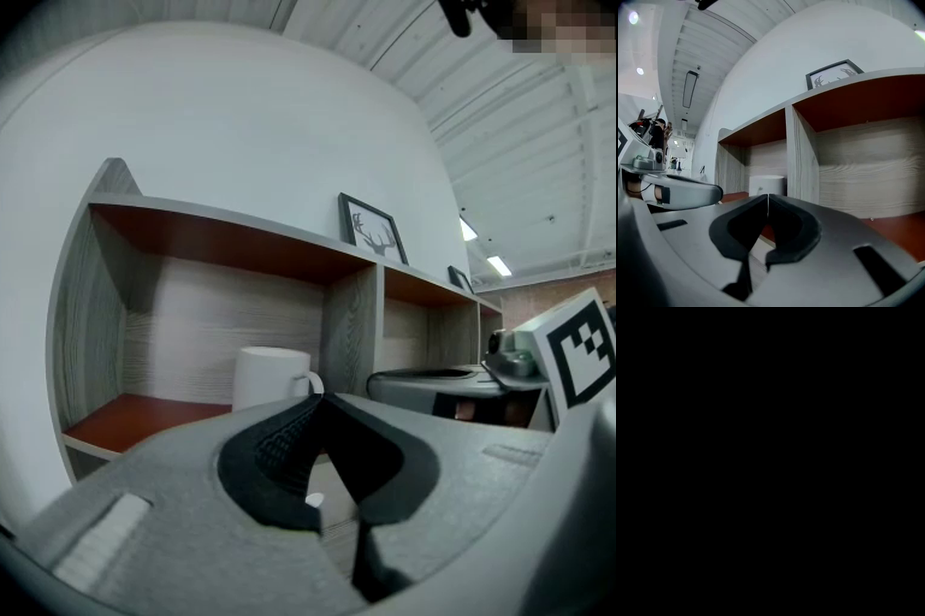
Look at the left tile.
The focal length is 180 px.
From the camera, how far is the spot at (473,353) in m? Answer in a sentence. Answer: From the viewpoint of this photo, the spot at (473,353) is 0.295 m away.
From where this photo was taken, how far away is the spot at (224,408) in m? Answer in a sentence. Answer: Along the camera's viewing axis, the spot at (224,408) is 0.228 m out.
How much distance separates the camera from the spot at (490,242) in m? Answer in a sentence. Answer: The distance from the camera to the spot at (490,242) comes out to 2.010 m.
